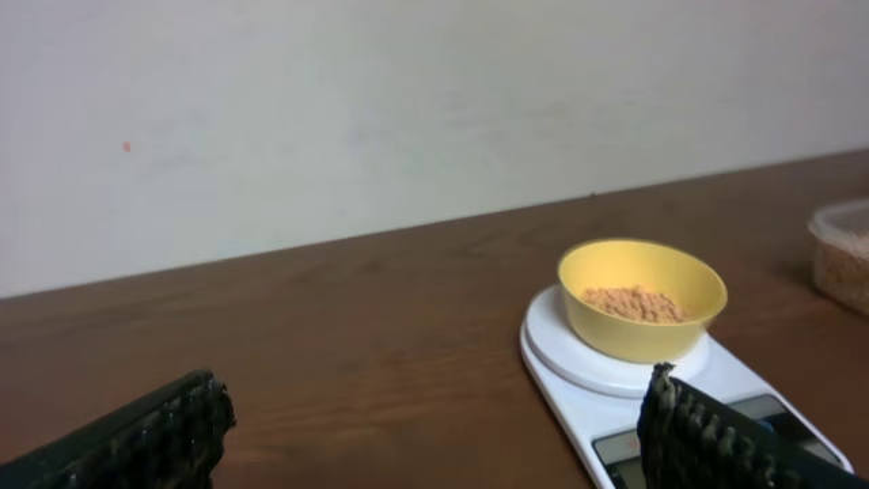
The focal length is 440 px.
The scale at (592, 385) has a depth from the camera of 31 centimetres.
The bowl at (607, 264) has a depth from the camera of 39 centimetres.
To grasp the scale, the jaws have to slide right.
To reach the bowl at (607, 264), the hand has to go right.
